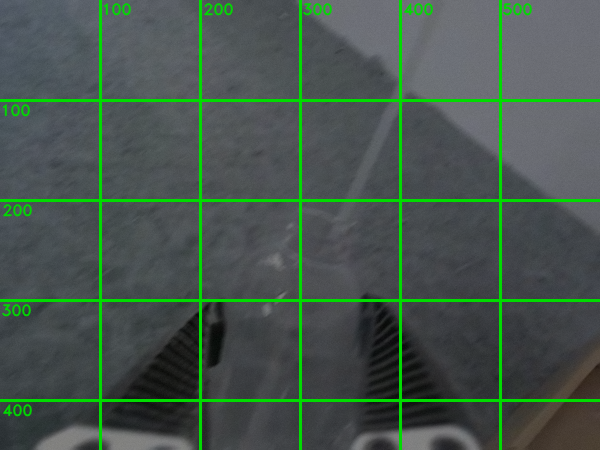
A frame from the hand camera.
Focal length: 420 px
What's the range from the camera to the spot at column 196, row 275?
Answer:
Approx. 26.1 centimeters
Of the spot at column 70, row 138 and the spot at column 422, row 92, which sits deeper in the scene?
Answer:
The spot at column 422, row 92
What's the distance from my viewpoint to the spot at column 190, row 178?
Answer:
Approx. 30.5 centimeters
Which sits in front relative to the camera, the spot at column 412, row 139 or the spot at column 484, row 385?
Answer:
The spot at column 484, row 385
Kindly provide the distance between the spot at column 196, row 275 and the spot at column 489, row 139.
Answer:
Approx. 31.9 centimeters
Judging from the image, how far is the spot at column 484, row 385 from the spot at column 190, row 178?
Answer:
Approx. 23.9 centimeters
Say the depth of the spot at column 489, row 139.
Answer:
Approx. 42.2 centimeters
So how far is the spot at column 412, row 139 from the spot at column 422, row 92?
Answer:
Approx. 9.0 centimeters
